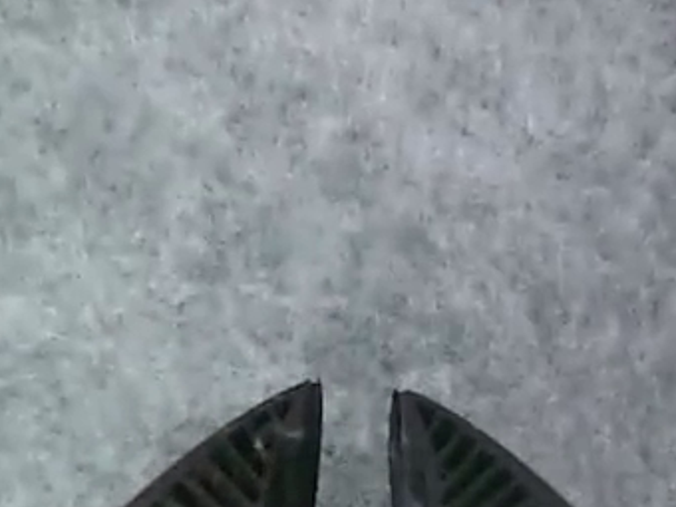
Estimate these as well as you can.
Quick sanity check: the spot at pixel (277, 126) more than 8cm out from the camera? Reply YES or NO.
YES
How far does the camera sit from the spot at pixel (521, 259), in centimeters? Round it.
That's 14cm.
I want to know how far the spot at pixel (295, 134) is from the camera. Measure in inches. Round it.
Roughly 6in.
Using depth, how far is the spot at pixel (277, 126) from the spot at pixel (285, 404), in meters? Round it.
approx 0.05m
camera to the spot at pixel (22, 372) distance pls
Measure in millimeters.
138mm, roughly.
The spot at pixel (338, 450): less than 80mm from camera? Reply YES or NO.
NO
